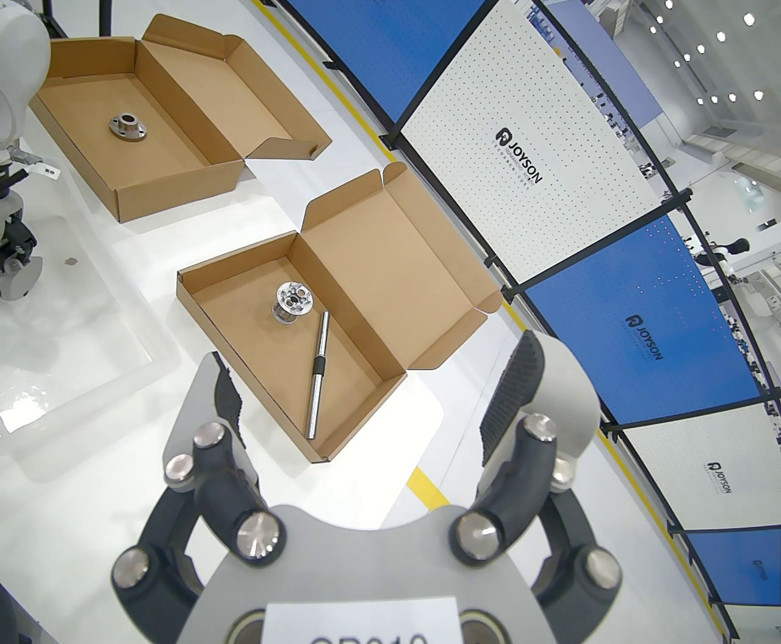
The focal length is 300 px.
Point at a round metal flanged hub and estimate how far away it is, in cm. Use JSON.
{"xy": [125, 126], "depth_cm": 43.7}
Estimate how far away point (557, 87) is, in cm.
138.1
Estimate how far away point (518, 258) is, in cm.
190.5
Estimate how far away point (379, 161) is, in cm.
167.4
